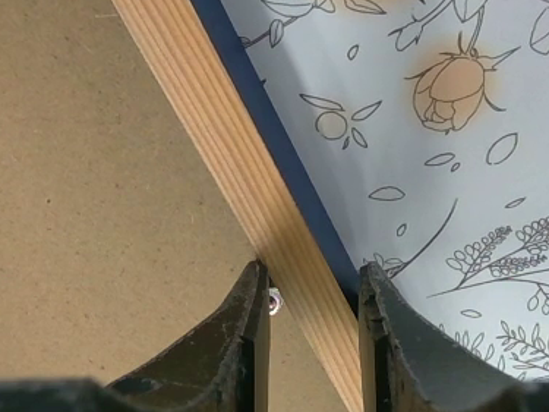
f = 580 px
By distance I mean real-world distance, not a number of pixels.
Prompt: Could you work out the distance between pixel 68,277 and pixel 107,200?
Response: 31 millimeters

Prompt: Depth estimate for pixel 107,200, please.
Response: 162 millimeters

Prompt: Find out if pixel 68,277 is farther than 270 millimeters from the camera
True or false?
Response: false

